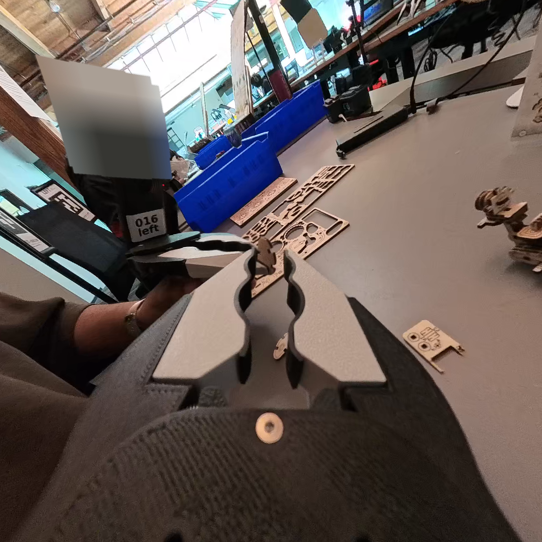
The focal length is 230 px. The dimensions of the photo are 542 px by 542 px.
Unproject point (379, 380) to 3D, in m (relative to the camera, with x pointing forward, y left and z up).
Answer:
(0.063, -0.030, -0.030)

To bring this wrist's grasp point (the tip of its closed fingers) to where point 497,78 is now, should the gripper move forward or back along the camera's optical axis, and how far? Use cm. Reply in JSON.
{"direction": "forward", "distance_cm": 20.9}

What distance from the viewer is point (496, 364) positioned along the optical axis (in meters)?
0.13

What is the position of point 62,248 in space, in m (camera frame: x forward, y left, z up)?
(1.015, 0.929, 0.099)

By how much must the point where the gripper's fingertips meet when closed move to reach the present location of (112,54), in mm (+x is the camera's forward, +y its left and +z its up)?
(4190, 3027, 4129)

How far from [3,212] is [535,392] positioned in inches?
46.96

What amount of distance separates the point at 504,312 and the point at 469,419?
74 millimetres

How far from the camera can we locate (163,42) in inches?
191.24

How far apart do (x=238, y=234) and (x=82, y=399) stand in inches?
13.80

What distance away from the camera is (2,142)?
4317 mm

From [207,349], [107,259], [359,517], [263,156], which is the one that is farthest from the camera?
[107,259]

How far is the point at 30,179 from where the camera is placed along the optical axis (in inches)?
171.47

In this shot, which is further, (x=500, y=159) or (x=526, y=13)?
(x=526, y=13)

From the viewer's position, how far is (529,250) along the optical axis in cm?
15.1

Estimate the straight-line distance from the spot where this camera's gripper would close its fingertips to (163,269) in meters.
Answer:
0.09

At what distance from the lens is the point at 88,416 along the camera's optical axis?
0.06 m

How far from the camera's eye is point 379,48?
1761 mm

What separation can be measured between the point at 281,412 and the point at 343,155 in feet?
1.65

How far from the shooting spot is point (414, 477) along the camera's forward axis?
0.04 metres

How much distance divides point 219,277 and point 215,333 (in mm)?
34

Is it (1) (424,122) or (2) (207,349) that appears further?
(1) (424,122)

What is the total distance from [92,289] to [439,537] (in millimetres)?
1045

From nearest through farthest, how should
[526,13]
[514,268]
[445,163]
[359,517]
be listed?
[359,517]
[514,268]
[445,163]
[526,13]

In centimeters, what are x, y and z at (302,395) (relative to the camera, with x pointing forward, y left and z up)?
(18.2, -2.5, -9.9)

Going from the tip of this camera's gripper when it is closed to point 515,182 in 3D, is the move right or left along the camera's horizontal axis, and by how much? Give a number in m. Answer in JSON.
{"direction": "right", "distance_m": 0.229}

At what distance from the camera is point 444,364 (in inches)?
5.80

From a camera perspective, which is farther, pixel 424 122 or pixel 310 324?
pixel 424 122
